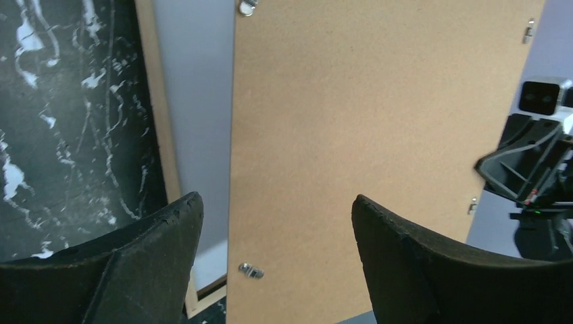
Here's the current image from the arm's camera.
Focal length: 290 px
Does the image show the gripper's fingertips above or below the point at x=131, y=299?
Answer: above
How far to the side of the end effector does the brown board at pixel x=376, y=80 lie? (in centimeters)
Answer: 7.3 cm right
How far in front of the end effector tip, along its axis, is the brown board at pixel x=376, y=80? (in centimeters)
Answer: approx. 10.5 cm
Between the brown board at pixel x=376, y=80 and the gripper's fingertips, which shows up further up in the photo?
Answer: the brown board at pixel x=376, y=80
